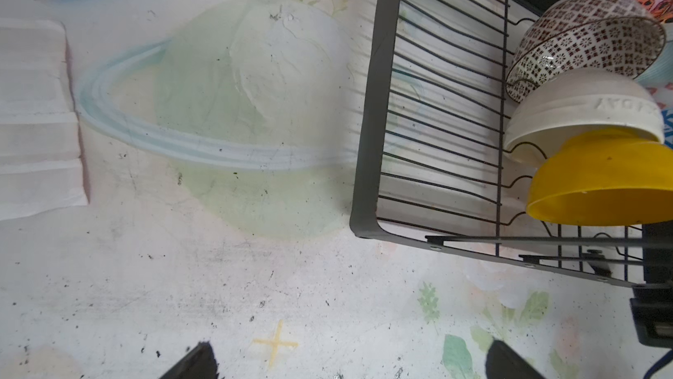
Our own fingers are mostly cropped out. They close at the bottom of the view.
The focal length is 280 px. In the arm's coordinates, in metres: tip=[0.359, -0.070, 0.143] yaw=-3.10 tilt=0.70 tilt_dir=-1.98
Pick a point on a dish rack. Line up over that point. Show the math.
Dish rack: pixel (440, 186)
Where the gripper would land: (291, 298)
Offset right in the image ≈ 0.143 m
Offset up in the image ≈ 0.092 m
Image right, in the arm's axes = (cos(yaw), sin(yaw)) = (cos(-3.10), sin(-3.10)) = (-0.999, -0.042)
Image up, in the arm's axes = (-sin(yaw), cos(yaw)) = (0.042, -0.999)
Move = offset right × image right + offset up × image up = 0.143 × (-0.999, -0.042) + 0.092 × (0.042, -0.999) = (-0.139, -0.098) m
Target = tip + move = (0.359, -0.070) + (-0.139, -0.098) = (0.220, -0.168) m
Distance to move = √((-0.139)² + (-0.098)²) = 0.170 m
Lined up to begin with (within 0.02 m)? 0.170 ≥ 0.02, so no
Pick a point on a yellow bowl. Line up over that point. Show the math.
Yellow bowl: pixel (615, 179)
Where the gripper would land: (291, 298)
Offset right in the image ≈ 0.210 m
Offset up in the image ≈ 0.080 m
Image right, in the arm's axes = (cos(yaw), sin(yaw)) = (cos(-3.10), sin(-3.10)) = (-0.999, -0.042)
Image up, in the arm's axes = (-sin(yaw), cos(yaw)) = (0.042, -0.999)
Move = offset right × image right + offset up × image up = 0.210 × (-0.999, -0.042) + 0.080 × (0.042, -0.999) = (-0.206, -0.089) m
Target = tip + move = (0.359, -0.070) + (-0.206, -0.089) = (0.153, -0.159) m
Distance to move = √((-0.206)² + (-0.089)²) = 0.224 m
Lined up to begin with (within 0.02 m)? 0.224 ≥ 0.02, so no
